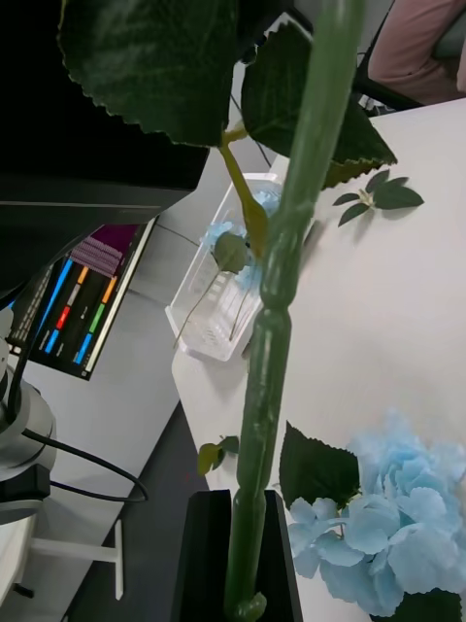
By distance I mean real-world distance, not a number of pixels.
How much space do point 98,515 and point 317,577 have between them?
10.047 ft

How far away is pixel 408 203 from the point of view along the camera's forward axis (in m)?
0.524

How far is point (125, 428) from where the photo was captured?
9.172 ft

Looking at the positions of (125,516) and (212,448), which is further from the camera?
(125,516)

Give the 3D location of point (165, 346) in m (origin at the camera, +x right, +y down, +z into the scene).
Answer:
(-0.442, 0.241, 2.704)

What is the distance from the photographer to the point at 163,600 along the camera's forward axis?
2.084 meters

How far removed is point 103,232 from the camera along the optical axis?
2.052 meters

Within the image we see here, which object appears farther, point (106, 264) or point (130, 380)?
point (130, 380)

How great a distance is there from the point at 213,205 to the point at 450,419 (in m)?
2.243

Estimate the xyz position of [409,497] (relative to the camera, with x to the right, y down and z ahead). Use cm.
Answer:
(14.6, 14.9, 30.6)

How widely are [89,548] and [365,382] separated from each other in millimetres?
3092

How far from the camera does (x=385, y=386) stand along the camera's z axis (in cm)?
44.6

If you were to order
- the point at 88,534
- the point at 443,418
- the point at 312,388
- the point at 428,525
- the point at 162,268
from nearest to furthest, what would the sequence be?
the point at 428,525, the point at 443,418, the point at 312,388, the point at 162,268, the point at 88,534

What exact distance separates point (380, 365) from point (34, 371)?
245.2 centimetres

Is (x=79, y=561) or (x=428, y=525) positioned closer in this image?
(x=428, y=525)

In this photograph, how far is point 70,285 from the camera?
194.8 cm

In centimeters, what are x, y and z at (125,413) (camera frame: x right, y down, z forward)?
(-74.1, 73.3, 276.0)

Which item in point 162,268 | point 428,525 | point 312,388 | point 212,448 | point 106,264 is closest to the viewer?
point 428,525

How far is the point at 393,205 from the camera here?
54.4 cm

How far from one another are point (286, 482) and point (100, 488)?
9.771 ft

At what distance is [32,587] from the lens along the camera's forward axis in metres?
2.891

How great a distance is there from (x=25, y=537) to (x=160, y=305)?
1715mm

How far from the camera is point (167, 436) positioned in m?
2.887
